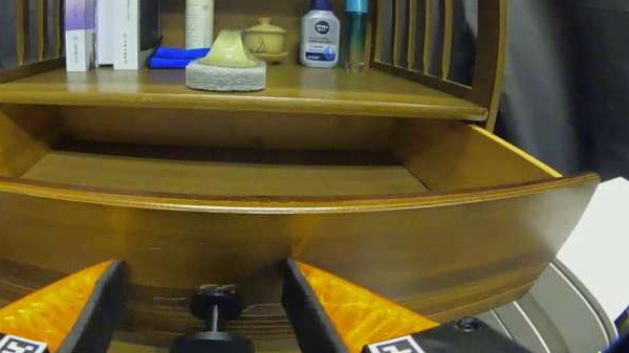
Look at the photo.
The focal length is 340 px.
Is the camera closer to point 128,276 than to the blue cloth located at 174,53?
Yes.
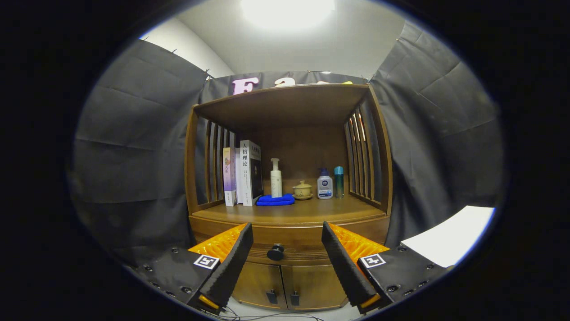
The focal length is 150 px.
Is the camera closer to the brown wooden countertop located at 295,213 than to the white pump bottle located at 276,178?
Yes.
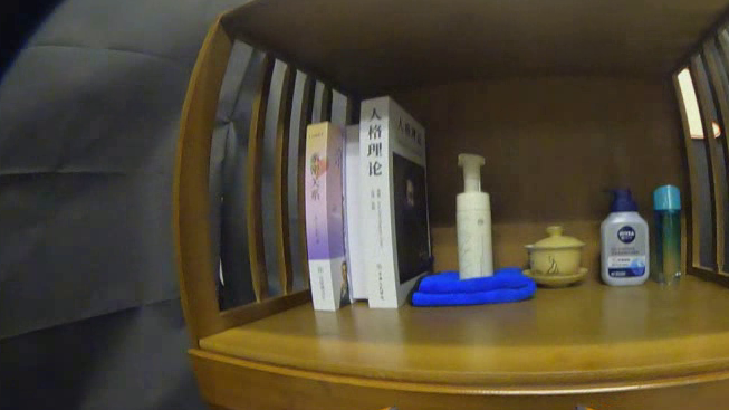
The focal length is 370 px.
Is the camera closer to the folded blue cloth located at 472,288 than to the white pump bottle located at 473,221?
Yes.
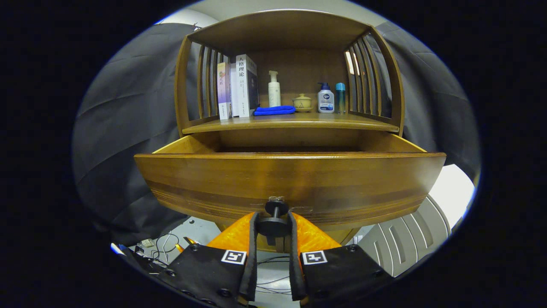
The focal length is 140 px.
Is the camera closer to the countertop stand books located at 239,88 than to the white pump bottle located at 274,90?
Yes.
